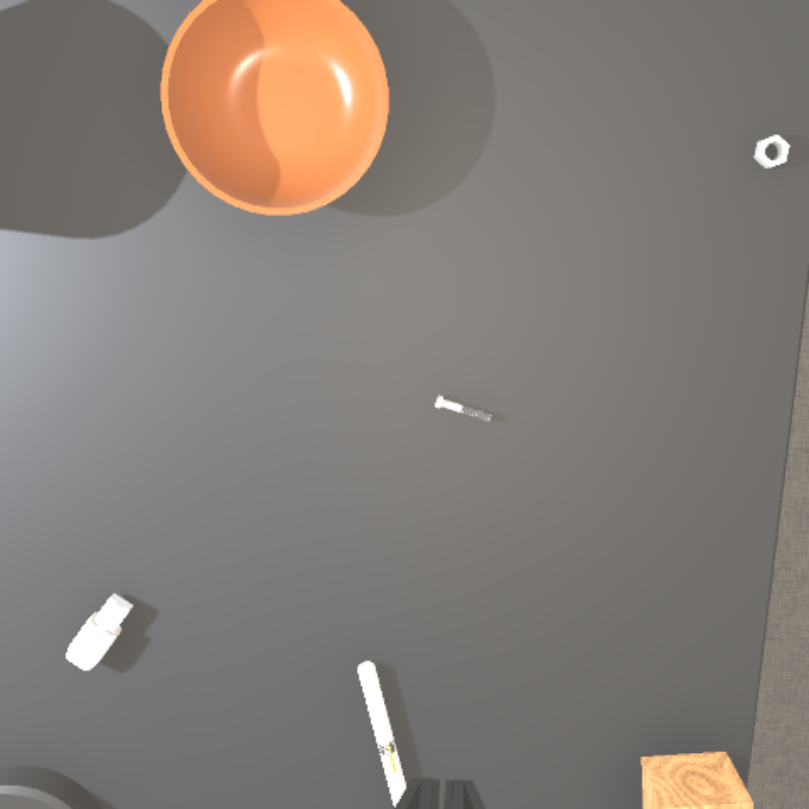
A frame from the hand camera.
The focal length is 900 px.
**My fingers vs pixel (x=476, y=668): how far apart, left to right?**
right by 0.8 cm

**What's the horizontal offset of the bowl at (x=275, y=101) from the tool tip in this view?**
left by 8.5 cm

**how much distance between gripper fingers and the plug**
roughly 35.4 cm

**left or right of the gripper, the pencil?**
left

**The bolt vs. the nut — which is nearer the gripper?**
the bolt

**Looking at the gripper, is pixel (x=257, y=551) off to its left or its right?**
left

